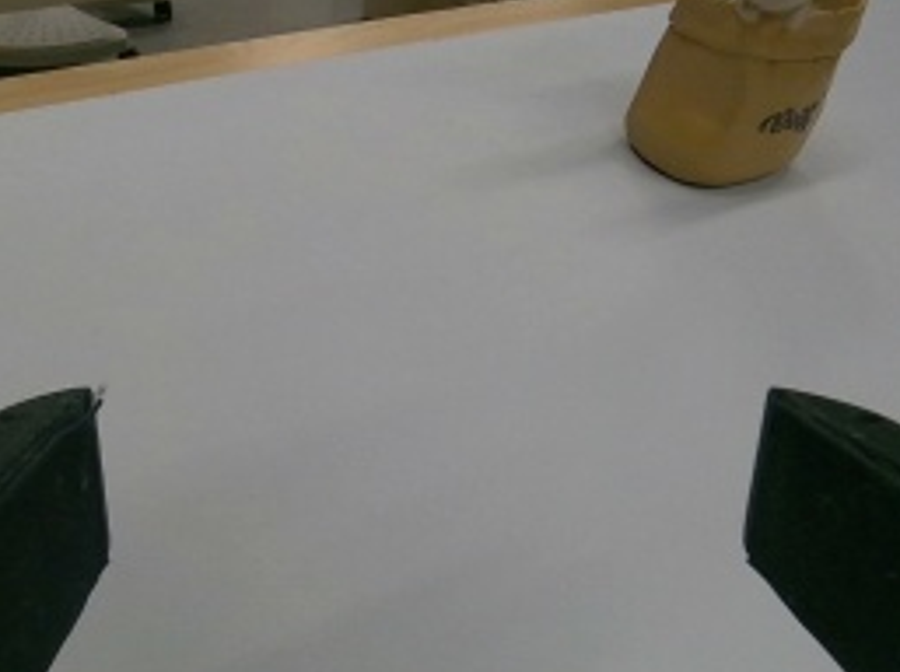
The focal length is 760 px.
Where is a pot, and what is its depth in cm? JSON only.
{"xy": [747, 78], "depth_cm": 31.6}
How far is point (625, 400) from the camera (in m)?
0.253
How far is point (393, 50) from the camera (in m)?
0.459
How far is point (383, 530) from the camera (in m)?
0.214
